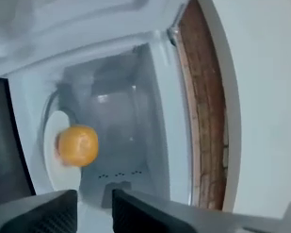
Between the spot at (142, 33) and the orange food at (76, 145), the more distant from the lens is the orange food at (76, 145).
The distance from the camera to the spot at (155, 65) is one hundred seventy-three millimetres.
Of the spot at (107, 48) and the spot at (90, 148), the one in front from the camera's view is the spot at (107, 48).
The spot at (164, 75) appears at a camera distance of one hundred seventy-five millimetres.
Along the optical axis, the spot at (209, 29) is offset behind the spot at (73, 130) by four hundred seventy-three millimetres.
